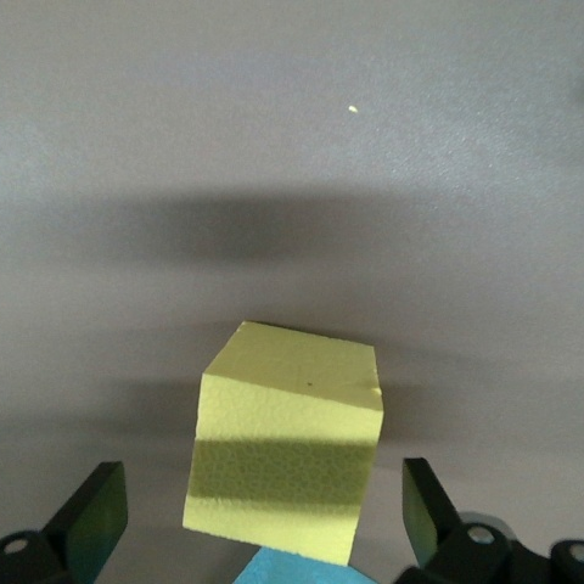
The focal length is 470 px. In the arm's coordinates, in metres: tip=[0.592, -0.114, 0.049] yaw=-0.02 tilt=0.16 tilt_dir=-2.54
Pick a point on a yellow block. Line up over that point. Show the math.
Yellow block: at (291, 400)
Where the gripper would land: (264, 465)
Error right in the image ≈ 0.010 m
Error up in the image ≈ 0.026 m
Image right, in the arm's axes = (cos(yaw), sin(yaw)) = (cos(-0.02), sin(-0.02)) = (1.000, -0.020)
Image up, in the arm's axes = (-sin(yaw), cos(yaw)) = (0.020, 1.000)
Move = error right * image right + error up * image up = 0.010 * (1.000, -0.020) + 0.026 * (0.020, 1.000) = (0.011, 0.026) m
Goal = tip + move = (0.592, -0.114) + (0.011, 0.026) = (0.603, -0.088) m
Length of the move = sqrt(0.011^2 + 0.026^2) = 0.028 m
Lined up to begin with (within 0.02 m)? 0.028 >= 0.02, so no
